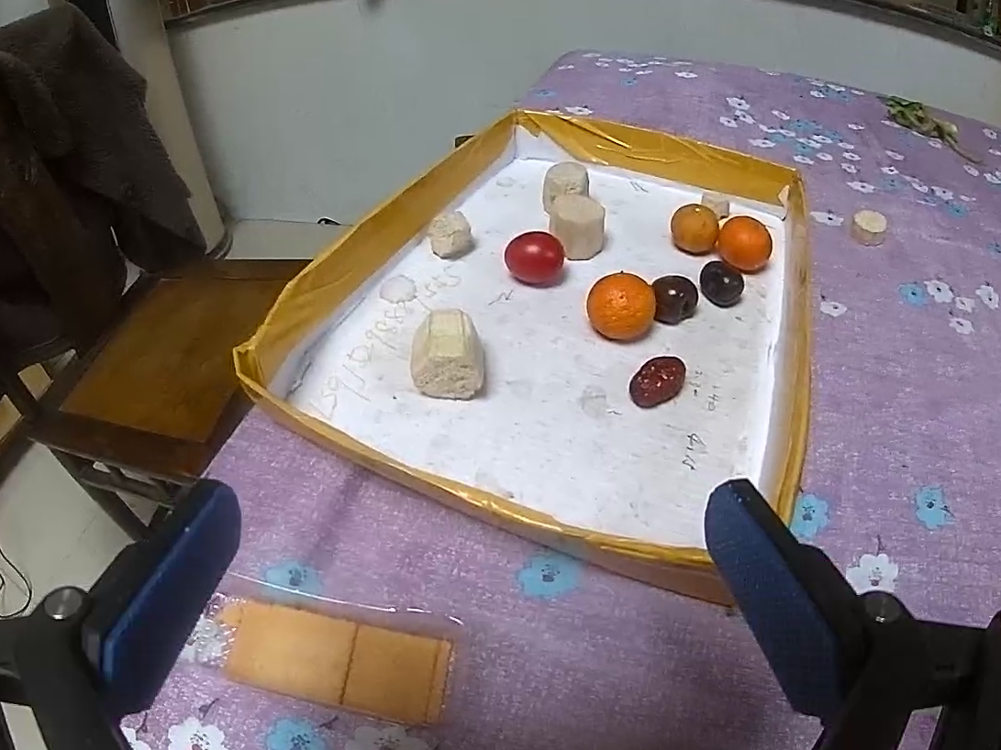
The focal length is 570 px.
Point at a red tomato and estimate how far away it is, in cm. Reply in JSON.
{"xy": [535, 258], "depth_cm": 30.3}
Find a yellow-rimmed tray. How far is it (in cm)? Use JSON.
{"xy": [798, 331], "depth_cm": 23.6}
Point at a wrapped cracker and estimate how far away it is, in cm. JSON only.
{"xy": [338, 656], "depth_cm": 16.4}
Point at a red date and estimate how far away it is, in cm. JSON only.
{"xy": [659, 381], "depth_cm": 23.9}
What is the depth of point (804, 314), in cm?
23.4
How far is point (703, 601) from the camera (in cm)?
17.3
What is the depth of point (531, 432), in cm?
23.8
